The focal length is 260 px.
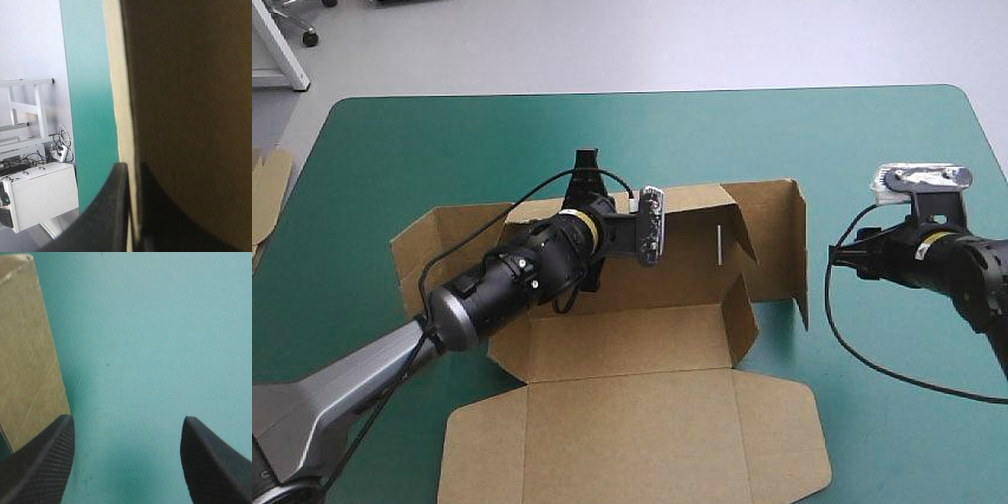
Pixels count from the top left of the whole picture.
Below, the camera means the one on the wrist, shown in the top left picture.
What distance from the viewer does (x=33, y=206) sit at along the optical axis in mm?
2196

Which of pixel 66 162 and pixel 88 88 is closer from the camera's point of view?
pixel 88 88

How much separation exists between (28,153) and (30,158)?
5.1 centimetres

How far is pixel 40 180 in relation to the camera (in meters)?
2.17

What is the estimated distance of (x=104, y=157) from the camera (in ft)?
1.55

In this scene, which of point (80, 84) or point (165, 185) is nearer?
point (165, 185)

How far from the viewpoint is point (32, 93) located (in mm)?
2625

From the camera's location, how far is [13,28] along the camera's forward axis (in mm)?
2935

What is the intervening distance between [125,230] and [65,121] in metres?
2.25

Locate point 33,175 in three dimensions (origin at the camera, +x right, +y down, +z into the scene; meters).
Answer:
(-0.766, 0.407, 2.206)

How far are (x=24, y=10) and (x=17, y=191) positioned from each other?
1749mm

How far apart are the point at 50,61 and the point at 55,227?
5.348 ft

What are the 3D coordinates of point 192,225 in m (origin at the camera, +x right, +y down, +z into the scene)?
(0.018, 0.026, 0.070)

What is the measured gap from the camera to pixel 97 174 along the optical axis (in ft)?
1.65

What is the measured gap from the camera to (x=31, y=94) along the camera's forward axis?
2660mm

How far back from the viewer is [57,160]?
237.6 cm

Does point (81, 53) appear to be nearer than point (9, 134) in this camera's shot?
Yes

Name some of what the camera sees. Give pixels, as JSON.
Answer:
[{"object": "board", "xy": [214, 105]}]
